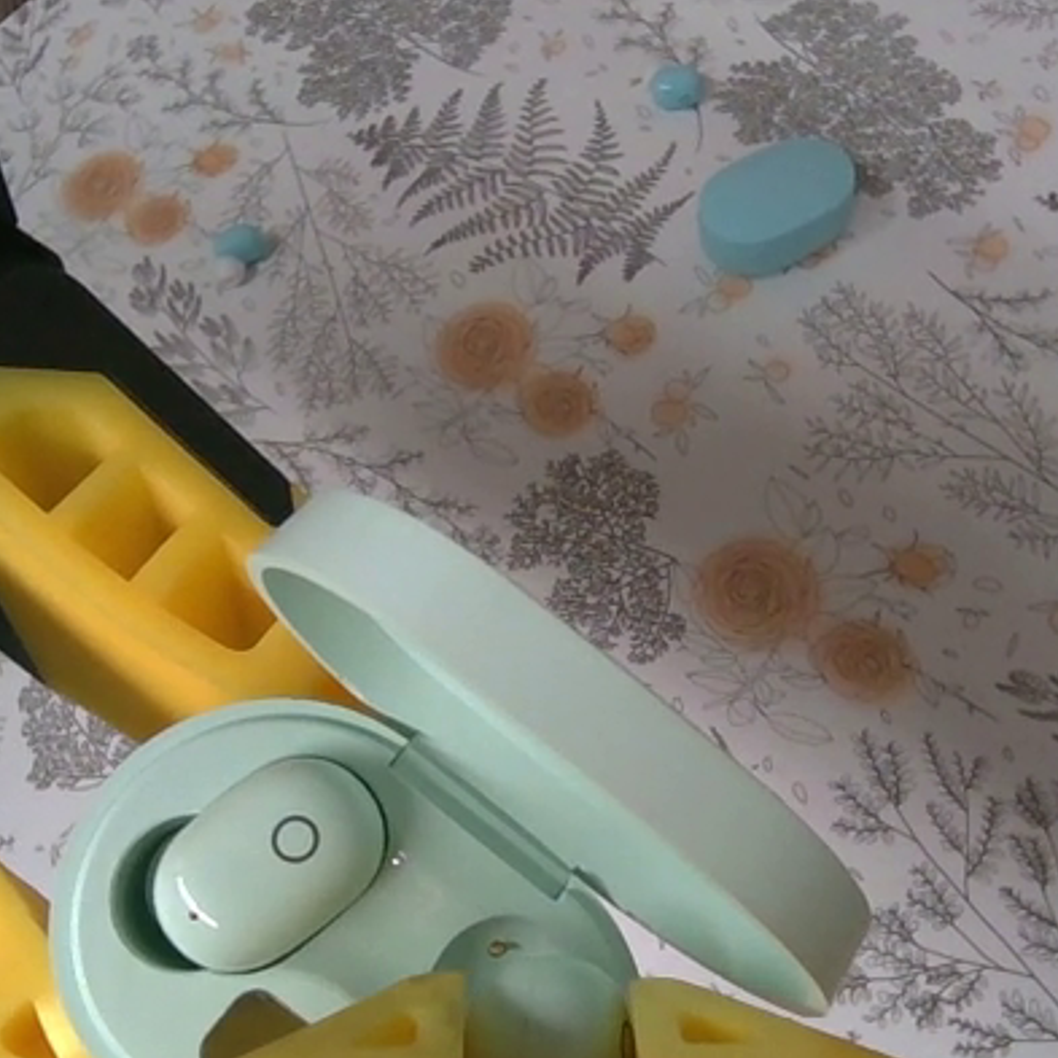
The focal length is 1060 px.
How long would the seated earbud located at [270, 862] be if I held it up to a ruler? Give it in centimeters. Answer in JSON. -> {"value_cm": 2.1}
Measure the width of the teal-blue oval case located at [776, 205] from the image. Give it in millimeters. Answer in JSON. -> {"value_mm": 63}
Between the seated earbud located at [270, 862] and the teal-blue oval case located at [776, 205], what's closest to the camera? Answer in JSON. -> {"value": "seated earbud"}
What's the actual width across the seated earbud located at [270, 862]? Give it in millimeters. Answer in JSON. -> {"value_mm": 15}
